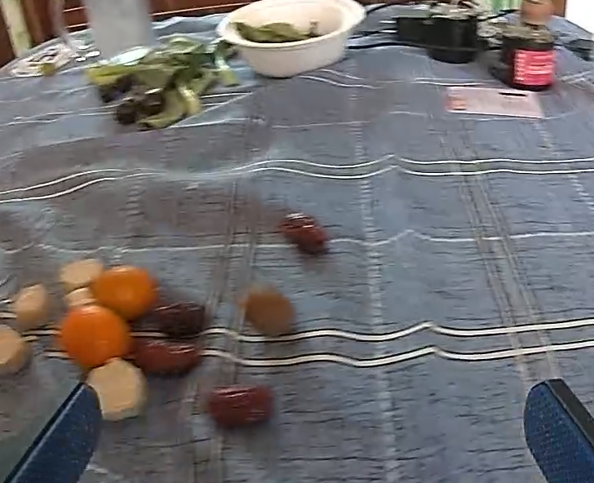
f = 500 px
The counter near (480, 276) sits 25.6 centimeters from the camera.
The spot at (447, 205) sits 30.7 centimeters from the camera.
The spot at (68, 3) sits 118.5 centimeters from the camera.
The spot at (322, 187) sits 33.2 centimeters from the camera.
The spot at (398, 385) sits 21.2 centimeters from the camera.
